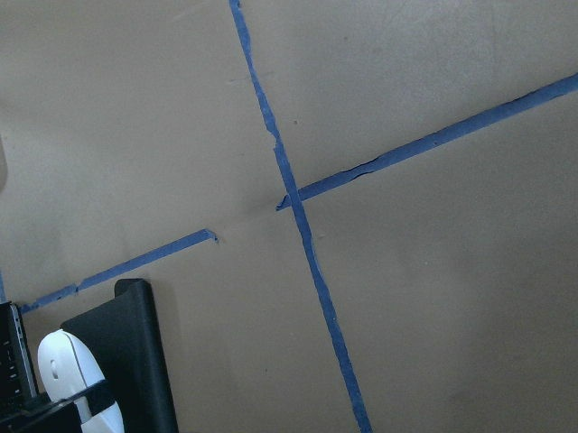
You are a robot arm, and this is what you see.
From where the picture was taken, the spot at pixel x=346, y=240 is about 318 millimeters away.
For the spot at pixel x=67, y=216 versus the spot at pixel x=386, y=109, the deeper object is the spot at pixel x=67, y=216.
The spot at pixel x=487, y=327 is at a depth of 276 millimeters.
